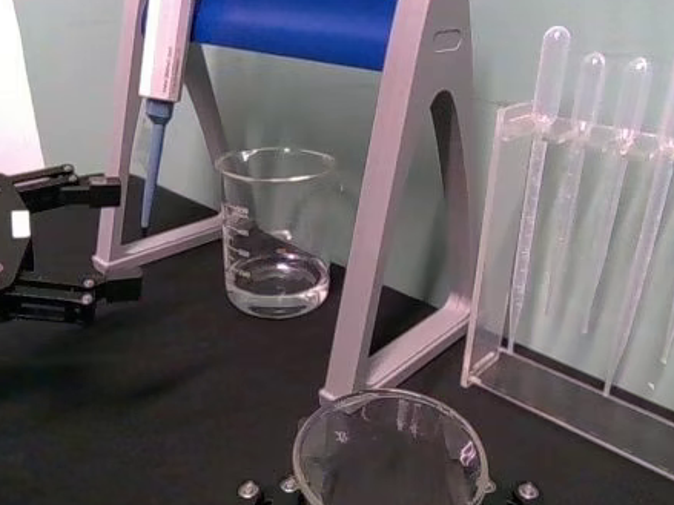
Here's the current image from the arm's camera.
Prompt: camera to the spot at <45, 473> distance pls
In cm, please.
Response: approximately 33.2 cm

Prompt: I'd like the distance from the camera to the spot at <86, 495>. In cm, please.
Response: approximately 31.9 cm

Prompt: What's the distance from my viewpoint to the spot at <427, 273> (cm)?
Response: approximately 50.0 cm

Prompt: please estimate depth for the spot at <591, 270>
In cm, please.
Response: approximately 39.0 cm

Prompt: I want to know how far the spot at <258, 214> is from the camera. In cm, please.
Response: approximately 44.3 cm

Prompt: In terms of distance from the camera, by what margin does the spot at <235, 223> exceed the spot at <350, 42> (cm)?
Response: approximately 10.0 cm

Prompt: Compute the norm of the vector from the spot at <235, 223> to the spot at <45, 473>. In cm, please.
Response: approximately 20.4 cm

